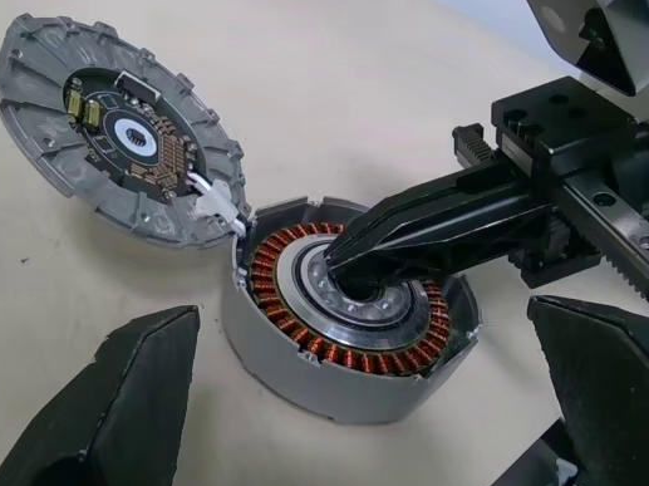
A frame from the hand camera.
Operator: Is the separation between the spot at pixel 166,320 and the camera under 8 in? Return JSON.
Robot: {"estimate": true}
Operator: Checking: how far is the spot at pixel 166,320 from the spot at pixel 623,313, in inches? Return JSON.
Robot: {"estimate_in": 3.0}
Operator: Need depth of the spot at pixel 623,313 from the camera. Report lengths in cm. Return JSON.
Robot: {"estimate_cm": 8.1}
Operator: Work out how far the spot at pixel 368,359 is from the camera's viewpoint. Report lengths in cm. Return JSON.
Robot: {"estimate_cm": 14.7}
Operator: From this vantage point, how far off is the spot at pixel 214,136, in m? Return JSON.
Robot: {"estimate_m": 0.179}
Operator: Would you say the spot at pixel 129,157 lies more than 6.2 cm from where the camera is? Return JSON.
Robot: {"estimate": true}
